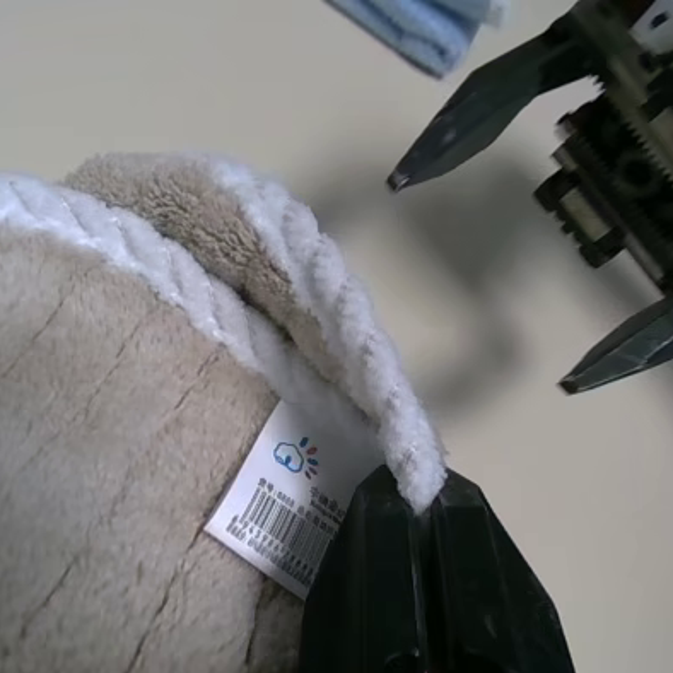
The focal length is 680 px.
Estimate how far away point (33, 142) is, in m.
0.21
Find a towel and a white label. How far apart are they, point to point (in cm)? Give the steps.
Towel: pixel (433, 33), depth: about 33.6 cm
White label: pixel (280, 513), depth: about 12.1 cm
Offset in the image plane: about 21.9 cm
Depth offset = 33.6 - 12.1 = 21.5 cm
Distance = sqrt(offset in the image plane^2 + depth offset^2) = sqrt(21.9^2 + 21.5^2) = 30.7 cm
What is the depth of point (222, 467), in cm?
12.2
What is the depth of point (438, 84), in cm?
35.5
